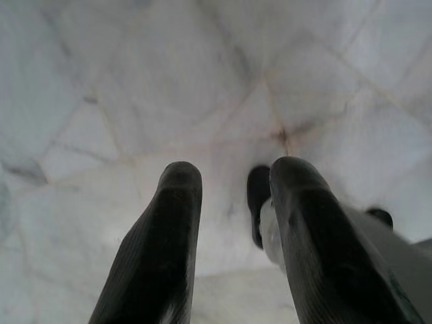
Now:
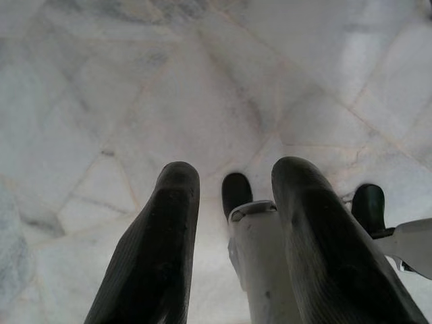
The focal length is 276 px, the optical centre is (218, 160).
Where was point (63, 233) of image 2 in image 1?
[46, 181]
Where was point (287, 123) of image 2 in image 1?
[274, 71]
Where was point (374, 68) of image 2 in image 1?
[367, 15]
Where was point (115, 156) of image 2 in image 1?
[98, 104]
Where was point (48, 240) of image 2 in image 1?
[31, 188]
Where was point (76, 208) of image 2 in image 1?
[58, 156]
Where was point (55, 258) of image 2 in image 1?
[37, 207]
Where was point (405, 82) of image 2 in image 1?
[398, 30]
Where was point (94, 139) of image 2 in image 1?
[76, 85]
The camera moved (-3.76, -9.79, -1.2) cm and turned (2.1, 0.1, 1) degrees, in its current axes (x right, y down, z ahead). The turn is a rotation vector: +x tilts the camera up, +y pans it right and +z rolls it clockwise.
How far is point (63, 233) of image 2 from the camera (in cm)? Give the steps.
Match in image 1: (46, 181)
Lens distortion: small
Corrected for the turn = (46, 181) rotated by (-2.1, -0.1, -1) degrees = (45, 194)
Shift in y = 194 - 233 = -39 px
Pixels from centre = 194 - 160 = 34 px
Depth = (focal length · move down - pixels from centre · move ahead) / shift = (276 · (-9.79) - 34 · (-1.2)) / (-39) = (-2702.04 - (-40.8)) / (-39) = -2661.24 / (-39) = 68.2 cm
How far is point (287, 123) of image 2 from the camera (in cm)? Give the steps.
Match in image 1: (274, 71)
Lens distortion: small
Corrected for the turn = (274, 71) rotated by (-2.1, -0.1, -1) degrees = (271, 81)
Shift in y = 81 - 123 = -42 px
Pixels from centre = 81 - 160 = -79 px
Depth = (focal length · move down - pixels from centre · move ahead) / shift = (276 · (-9.79) - (-79) · (-1.2)) / (-42) = (-2702.04 - 94.8) / (-42) = -2796.84 / (-42) = 66.6 cm
